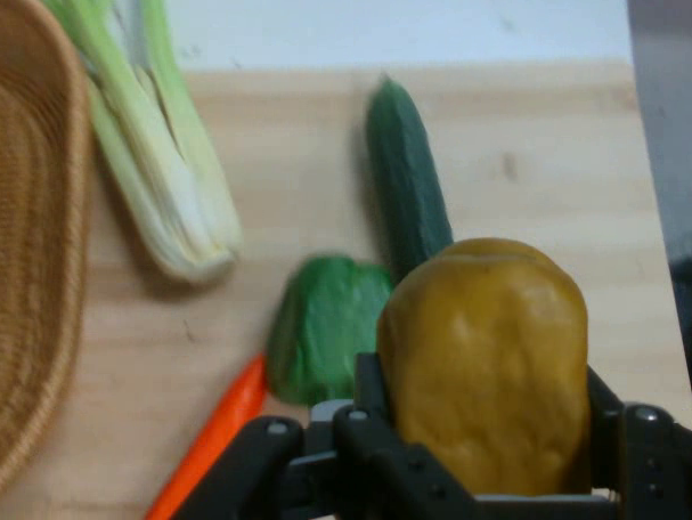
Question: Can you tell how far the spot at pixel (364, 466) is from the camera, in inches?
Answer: 4.6

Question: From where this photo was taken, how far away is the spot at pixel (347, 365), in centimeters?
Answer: 34.7

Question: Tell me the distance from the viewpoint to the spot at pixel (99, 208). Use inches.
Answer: 17.3

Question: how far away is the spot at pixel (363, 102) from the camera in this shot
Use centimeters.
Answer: 47.2

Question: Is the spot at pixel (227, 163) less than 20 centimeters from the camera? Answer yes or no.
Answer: No.

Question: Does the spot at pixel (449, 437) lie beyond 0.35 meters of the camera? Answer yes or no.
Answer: No.

